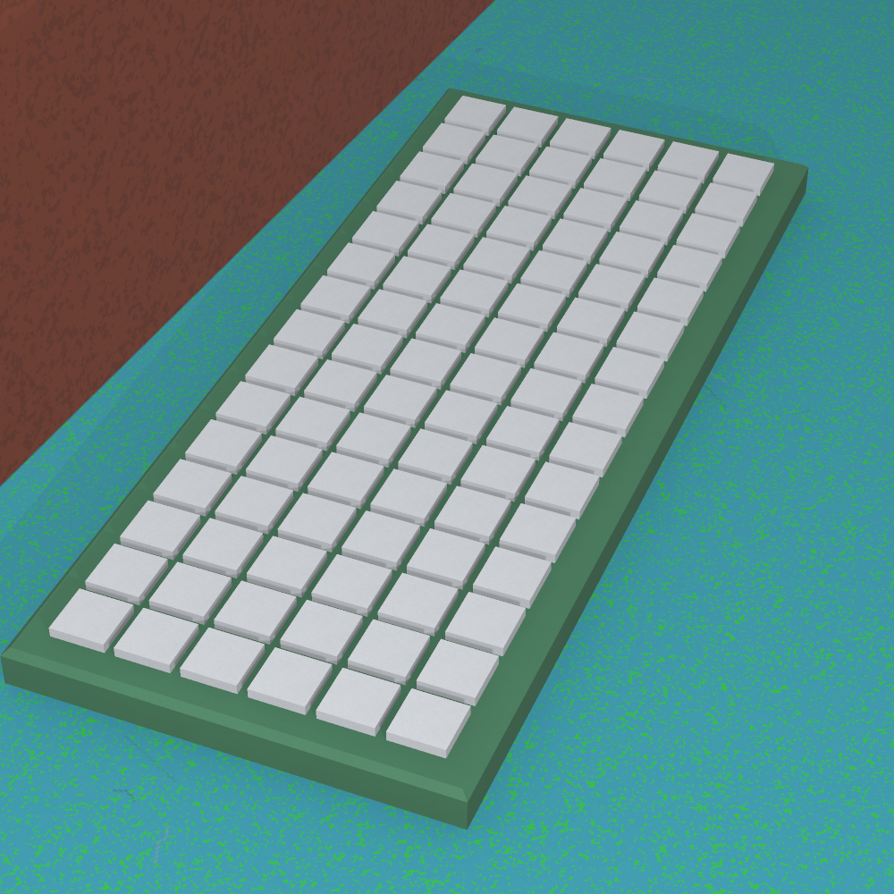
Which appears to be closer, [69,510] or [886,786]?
[886,786]

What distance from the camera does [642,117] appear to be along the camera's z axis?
82.1cm

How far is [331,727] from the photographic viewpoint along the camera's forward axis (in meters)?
0.58

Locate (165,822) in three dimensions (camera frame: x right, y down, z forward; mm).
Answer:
(-69, 92, 572)

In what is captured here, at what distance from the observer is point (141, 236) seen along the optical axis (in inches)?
49.61

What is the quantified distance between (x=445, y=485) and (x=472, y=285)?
0.308 feet

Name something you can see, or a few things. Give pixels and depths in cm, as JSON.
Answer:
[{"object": "keyboard", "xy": [420, 457], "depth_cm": 65.3}]

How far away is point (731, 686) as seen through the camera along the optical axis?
23.94 inches

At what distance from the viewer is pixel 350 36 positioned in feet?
4.64

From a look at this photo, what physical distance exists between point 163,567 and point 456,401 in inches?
4.11

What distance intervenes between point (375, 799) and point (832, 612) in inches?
5.50

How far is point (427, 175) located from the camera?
762 mm

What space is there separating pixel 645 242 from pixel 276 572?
0.19 m

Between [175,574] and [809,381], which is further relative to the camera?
[809,381]

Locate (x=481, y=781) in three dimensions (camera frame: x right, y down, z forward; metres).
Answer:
(0.008, 0.082, 0.569)

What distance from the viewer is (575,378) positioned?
2.242 ft

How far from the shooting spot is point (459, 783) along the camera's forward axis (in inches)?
22.19
